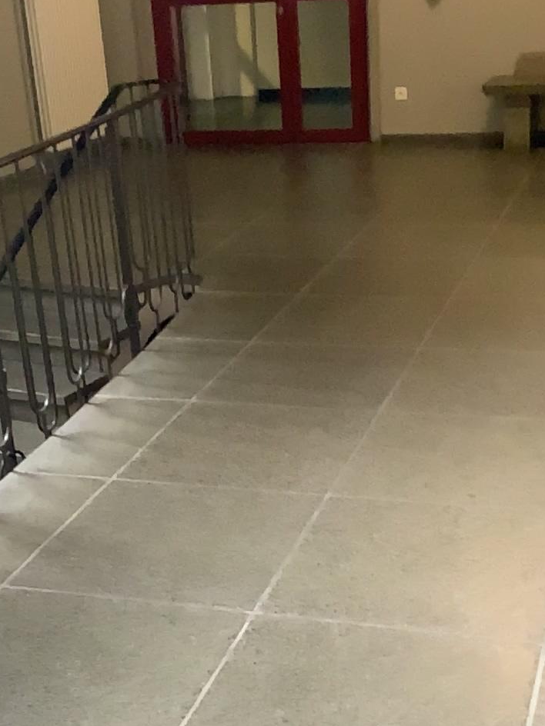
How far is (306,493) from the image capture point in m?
3.51

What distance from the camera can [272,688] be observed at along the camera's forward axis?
2.60 m

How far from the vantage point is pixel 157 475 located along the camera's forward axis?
146 inches

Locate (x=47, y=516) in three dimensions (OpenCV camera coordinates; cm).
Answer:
(-64, 44, 347)

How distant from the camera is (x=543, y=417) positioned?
3.93 meters

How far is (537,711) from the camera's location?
8.02 ft

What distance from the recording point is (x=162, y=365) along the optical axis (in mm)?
4688

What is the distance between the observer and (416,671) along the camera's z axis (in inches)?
103

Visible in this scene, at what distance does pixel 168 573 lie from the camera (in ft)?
10.2

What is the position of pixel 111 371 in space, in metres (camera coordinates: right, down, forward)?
(-0.62, 0.04, 4.68)

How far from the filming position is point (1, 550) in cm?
328
